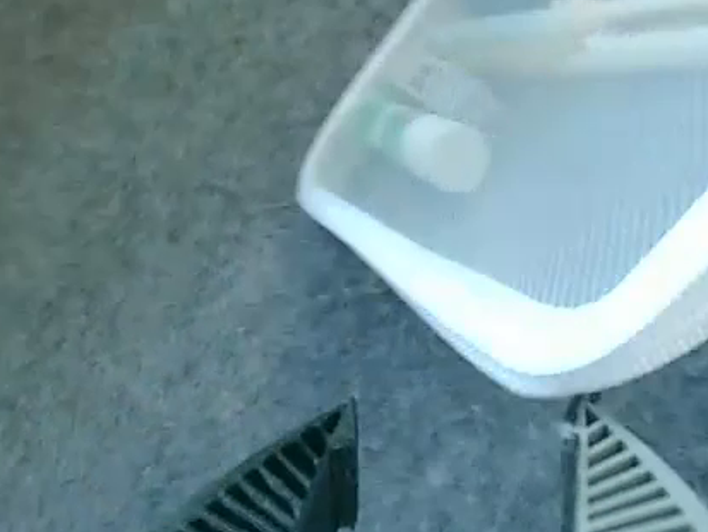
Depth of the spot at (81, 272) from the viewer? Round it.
approx. 35 cm
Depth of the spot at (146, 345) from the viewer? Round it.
approx. 33 cm
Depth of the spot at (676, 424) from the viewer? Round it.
approx. 24 cm
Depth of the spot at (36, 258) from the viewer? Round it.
approx. 36 cm
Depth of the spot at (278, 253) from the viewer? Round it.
approx. 31 cm
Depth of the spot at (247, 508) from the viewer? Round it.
approx. 11 cm
